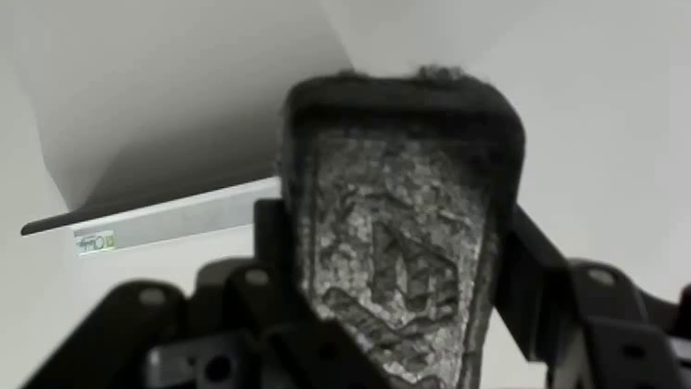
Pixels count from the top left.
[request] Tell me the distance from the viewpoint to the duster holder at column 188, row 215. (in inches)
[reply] It's roughly 18.8in from the lens.
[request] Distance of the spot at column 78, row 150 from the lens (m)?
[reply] Its depth is about 0.561m.
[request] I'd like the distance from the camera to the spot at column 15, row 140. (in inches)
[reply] Around 24.1in.
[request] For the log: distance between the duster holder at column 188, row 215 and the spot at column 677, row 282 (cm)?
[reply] Estimated: 29.9cm.
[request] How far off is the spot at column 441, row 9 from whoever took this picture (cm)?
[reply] The camera is 38.6cm from the spot at column 441, row 9.
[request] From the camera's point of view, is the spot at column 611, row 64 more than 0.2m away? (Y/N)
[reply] Y.
